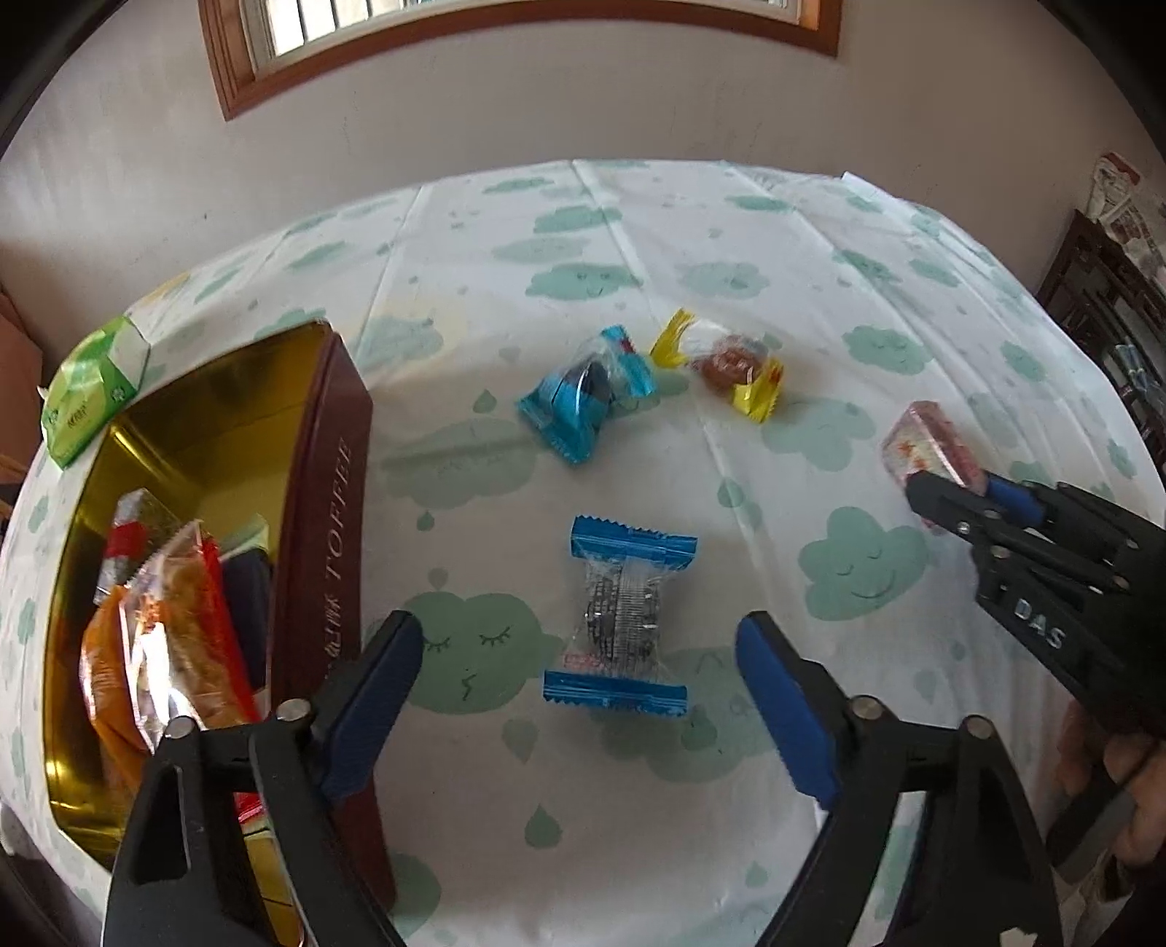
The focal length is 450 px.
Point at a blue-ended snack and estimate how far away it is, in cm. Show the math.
Pixel: (568, 406)
Edge pixels: (544, 437), (638, 354)
Span in pixels = √((638 − 544)² + (437 − 354)²) = 125 px
Physical span ≈ 5.2 cm
Distance = focal length × physical span / span in pixels = 450 × 5.2 / 125 = 18.7 cm
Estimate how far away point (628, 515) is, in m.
0.17
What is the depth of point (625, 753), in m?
0.12
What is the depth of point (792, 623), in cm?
14.0
